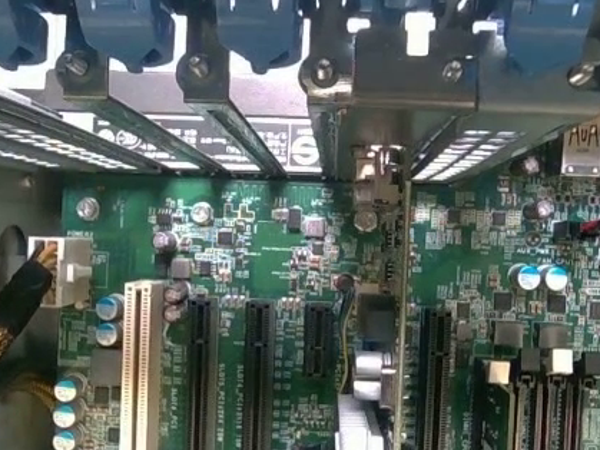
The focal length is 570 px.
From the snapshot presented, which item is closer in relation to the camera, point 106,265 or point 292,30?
point 292,30

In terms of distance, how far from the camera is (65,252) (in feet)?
0.61

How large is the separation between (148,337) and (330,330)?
6.2cm

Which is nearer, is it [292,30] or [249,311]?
[292,30]

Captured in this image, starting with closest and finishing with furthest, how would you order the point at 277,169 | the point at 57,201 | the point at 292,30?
the point at 292,30
the point at 277,169
the point at 57,201

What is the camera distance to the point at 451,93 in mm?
91

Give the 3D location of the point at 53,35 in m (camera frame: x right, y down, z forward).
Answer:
(-0.040, -0.031, 0.094)

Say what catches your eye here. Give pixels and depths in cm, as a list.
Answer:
- gpu [383,331]: 14.9 cm
- blue clips [257,2]: 7.8 cm

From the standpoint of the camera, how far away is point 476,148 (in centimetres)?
12.3

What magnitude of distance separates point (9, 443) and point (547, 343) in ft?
0.61

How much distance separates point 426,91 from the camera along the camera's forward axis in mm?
92

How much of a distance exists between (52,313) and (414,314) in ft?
0.43

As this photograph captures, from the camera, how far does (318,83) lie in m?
0.09

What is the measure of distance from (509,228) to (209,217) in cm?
10.6

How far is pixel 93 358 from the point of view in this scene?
201 mm

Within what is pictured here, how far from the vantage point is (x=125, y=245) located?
20.6 cm

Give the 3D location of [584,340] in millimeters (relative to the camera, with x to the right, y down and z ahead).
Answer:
(100, 41, 194)

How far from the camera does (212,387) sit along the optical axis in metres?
0.20
